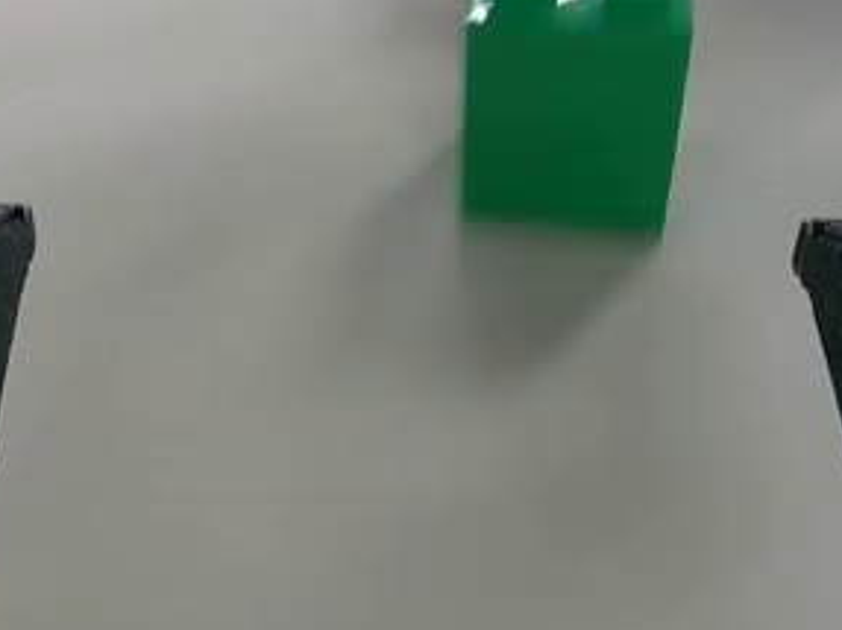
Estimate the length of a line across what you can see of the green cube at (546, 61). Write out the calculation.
Physical span ≈ 3.2 cm
Opposite edges: (467, 55), (683, 73)
Span in the image = sqrt((683 - 467)^2 + (73 - 55)^2) = 217 px
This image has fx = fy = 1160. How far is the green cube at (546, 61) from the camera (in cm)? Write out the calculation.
Depth = focal length * physical span / span in the image = 1160 * 3.2 / 217 = 17.1 cm
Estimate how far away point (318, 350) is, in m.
0.16
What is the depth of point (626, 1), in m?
0.17
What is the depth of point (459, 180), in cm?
19.0
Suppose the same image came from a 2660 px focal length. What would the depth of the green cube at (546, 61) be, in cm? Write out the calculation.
Depth = focal length * physical span / span in the image = 2660 * 3.2 / 217 = 39.2 cm
